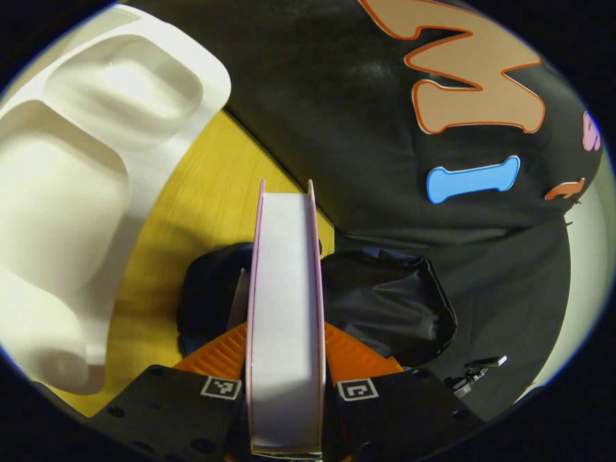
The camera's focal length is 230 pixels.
Tell me how far into the scene the spot at pixel column 322, row 376 sits, measured from the camera. Measure in cm. Tell me briefly. Depth: 8 cm.
Which is nearer to us in this shot, the spot at pixel column 389, row 103 or the book seen at column 285, row 309? Tell me briefly. The book seen at column 285, row 309.
Is the spot at pixel column 469, row 217 at a shallower depth than the spot at pixel column 449, row 309? No.
Tell me the distance from the camera to the spot at pixel column 429, row 144. Measure in cm. Tell me briefly. Close to 34 cm.
So how far is the spot at pixel column 449, row 309 from the book seen at column 285, row 309, in cm? Answer in a sentence. That's roughly 22 cm.
